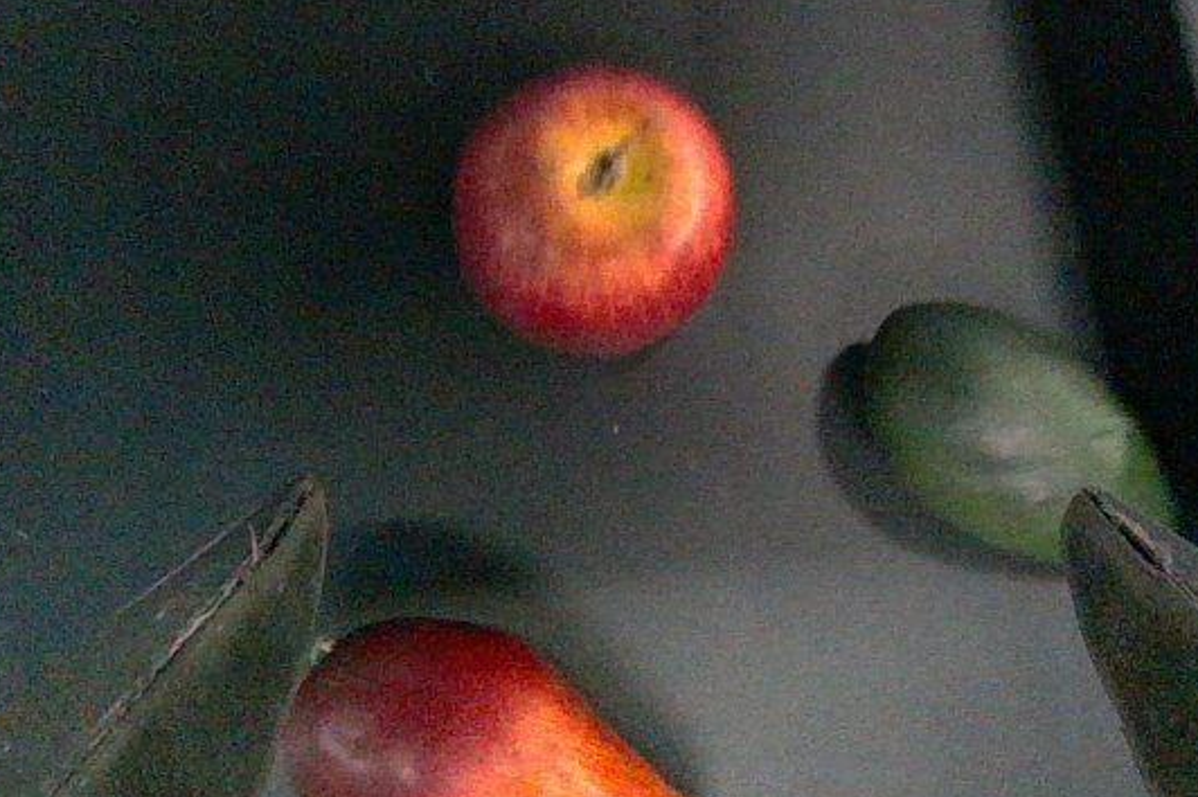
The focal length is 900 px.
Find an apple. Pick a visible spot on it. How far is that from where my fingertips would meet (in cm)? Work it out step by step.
Where the fingertips would meet: at (690, 514), depth ≈ 10.0 cm
Apple: at (591, 208), depth ≈ 21.8 cm
Ahead = object depth − fingertip depth = 21.8 − 10.0 = 11.8 cm
Right of the fingertips ≈ -1.5 cm
Down from the fingertips ≈ -4.8 cm
Total distance = √(ahead² + right² + down²) = √(11.8² + (-1.5)² + (-4.8)²) = 12.8 cm
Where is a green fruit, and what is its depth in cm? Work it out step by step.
Location: (1007, 431)
Edge pixels: (931, 514), (1087, 367)
Apparent span = √((1087 − 931)² + (514 − 367)²) = 214 px
Actual span ≈ 5.7 cm
Depth = focal length × actual span / apparent span = 900 × 5.7 / 214 = 24.0 cm
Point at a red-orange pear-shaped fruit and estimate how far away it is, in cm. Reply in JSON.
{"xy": [476, 741], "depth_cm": 20.5}
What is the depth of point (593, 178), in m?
0.219
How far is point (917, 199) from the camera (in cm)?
29.6
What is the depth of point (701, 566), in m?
0.265
